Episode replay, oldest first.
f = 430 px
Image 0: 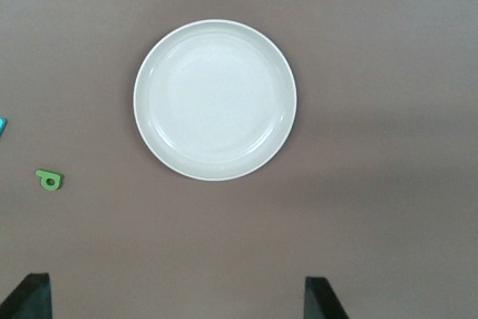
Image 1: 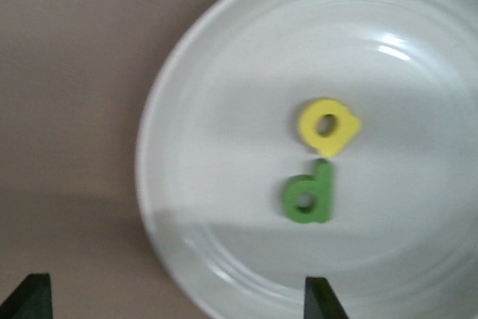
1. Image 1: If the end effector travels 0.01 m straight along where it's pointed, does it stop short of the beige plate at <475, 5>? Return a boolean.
True
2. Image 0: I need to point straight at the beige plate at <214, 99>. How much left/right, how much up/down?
Correction is 0.020 m right and 0.052 m up.
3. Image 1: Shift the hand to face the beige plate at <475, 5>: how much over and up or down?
0.123 m right and 0.109 m up, then it's aligned.
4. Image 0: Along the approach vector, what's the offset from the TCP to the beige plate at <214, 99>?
0.387 m along the approach axis.
